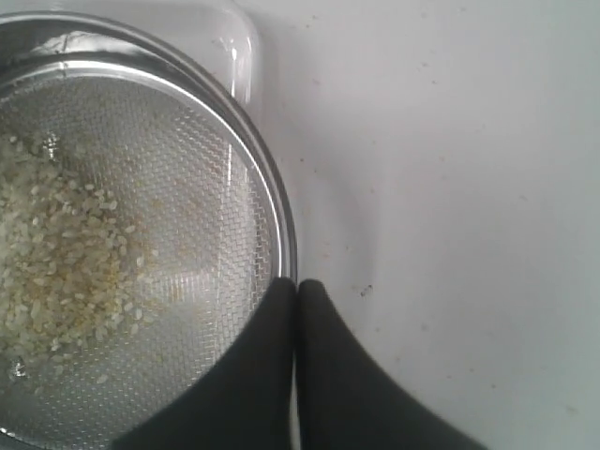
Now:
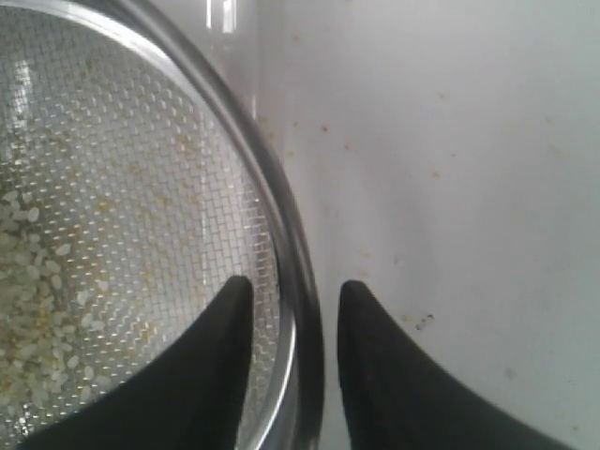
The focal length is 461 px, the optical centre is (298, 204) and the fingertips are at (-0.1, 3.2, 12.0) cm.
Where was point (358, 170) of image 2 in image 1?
[323, 186]
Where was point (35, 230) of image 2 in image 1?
[112, 215]
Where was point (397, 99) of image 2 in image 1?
[347, 143]
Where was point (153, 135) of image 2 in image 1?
[192, 162]
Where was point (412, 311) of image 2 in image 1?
[358, 282]
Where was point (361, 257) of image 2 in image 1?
[324, 244]
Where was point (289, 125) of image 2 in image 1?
[279, 156]
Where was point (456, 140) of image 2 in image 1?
[385, 169]
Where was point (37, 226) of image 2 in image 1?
[115, 213]
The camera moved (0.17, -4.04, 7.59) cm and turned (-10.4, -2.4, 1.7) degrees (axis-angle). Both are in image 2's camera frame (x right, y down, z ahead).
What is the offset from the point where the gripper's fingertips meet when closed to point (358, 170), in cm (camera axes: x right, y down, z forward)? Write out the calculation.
In image 1: (323, 186)
Lens distortion: small
With the camera's turn undone = (323, 186) rotated by (10.4, 2.4, -1.7) degrees = (341, 99)
Shift in y = 99 - 170 = -71 px
Pixels from centre = 99 - 204 = -105 px
Depth = (focal length * move down - pixels from centre * move ahead) / shift = (461 * (-4.04) - (-105) * 7.59) / (-71) = (-1862.44 - (-796.95)) / (-71) = -1065.49 / (-71) = 15.0 cm
Right of the camera = (x - centre x) * depth / focal length = (358 - 298) * 15.0 / 461 = 2.0 cm
Down from the camera = (y - centre y) * depth / focal length = (170 - 204) * 15.0 / 461 = -1.1 cm
Offset = (right, down, depth) - fingertips = (2.0, -1.1, 15.0) - (-0.1, 3.2, 12.0) = (2.1, -4.3, 3.0) cm
Would closing now pinch that exact spot? no
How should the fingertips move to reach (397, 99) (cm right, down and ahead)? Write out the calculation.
In image 1: (347, 143)
Lens distortion: small
With the camera's turn undone = (347, 143) rotated by (10.4, 2.4, -1.7) degrees = (366, 52)
Shift in y = 52 - 99 = -47 px
Pixels from centre = 52 - 204 = -152 px
Depth = (focal length * move down - pixels from centre * move ahead) / shift = (461 * (-4.04) - (-152) * 7.59) / (-47) = (-1862.44 - (-1153.68)) / (-47) = -708.76 / (-47) = 15.1 cm
Right of the camera = (x - centre x) * depth / focal length = (397 - 298) * 15.1 / 461 = 3.2 cm
Down from the camera = (y - centre y) * depth / focal length = (99 - 204) * 15.1 / 461 = -3.4 cm
Offset = (right, down, depth) - fingertips = (3.2, -3.4, 15.1) - (-0.1, 3.2, 12.0) = (3.3, -6.6, 3.1) cm
Would closing now pinch that exact spot? no
